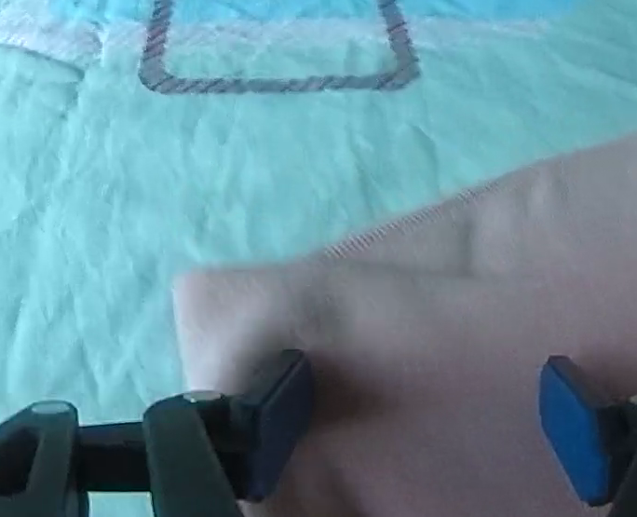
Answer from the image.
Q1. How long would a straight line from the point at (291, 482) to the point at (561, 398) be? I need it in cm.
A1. About 6 cm apart.

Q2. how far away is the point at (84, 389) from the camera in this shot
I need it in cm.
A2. Approximately 17 cm.

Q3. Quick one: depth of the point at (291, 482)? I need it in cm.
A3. It's roughly 15 cm from the lens.

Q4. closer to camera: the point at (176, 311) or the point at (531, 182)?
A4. Going with the point at (176, 311).

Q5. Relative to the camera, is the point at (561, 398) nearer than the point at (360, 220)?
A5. yes

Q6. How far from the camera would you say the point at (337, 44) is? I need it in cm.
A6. About 27 cm.

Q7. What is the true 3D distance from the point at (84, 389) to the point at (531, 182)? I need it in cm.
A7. Best guess: 14 cm.

